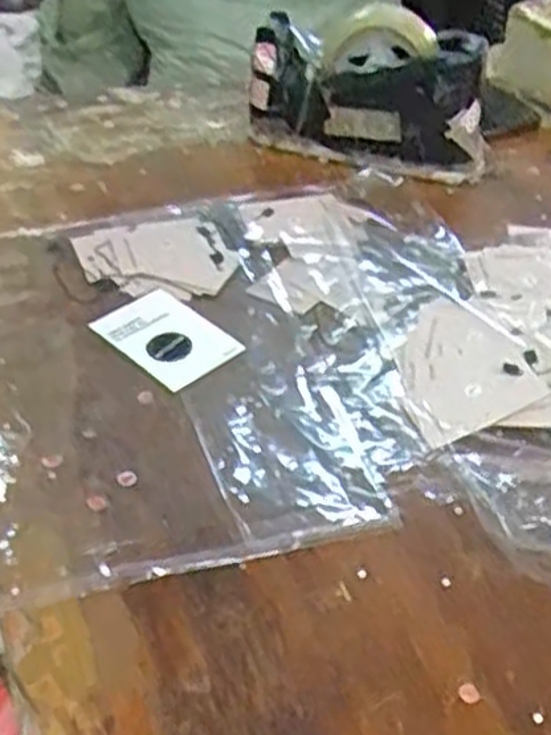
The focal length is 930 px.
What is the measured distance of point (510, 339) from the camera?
586mm

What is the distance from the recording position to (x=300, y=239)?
709 mm

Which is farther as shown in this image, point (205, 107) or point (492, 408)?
point (205, 107)

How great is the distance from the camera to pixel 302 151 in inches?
32.62

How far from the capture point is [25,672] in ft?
1.423

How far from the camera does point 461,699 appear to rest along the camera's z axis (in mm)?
420

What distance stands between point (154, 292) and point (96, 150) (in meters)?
0.222

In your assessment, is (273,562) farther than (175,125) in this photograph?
No

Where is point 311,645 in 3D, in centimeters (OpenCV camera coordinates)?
(1.7, 13.4, 44.1)

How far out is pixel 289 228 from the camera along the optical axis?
71.9 centimetres

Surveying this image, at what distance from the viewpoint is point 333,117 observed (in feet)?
2.586

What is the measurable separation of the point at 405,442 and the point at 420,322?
116 mm

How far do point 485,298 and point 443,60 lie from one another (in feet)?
0.699

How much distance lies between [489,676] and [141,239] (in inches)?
16.86

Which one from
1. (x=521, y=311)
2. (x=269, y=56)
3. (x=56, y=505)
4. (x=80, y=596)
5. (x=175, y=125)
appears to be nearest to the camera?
(x=80, y=596)

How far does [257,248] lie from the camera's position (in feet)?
2.304

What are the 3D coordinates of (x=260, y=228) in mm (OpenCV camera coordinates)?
(-11, -105, 716)

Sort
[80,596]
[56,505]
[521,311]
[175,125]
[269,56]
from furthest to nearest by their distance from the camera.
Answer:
[175,125]
[269,56]
[521,311]
[56,505]
[80,596]

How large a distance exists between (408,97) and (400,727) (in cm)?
51.1

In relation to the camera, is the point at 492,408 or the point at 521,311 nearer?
the point at 492,408

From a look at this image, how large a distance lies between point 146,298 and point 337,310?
0.133m

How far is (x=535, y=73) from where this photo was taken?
895mm

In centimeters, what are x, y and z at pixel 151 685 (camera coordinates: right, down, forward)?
(-5.7, 14.6, 42.3)
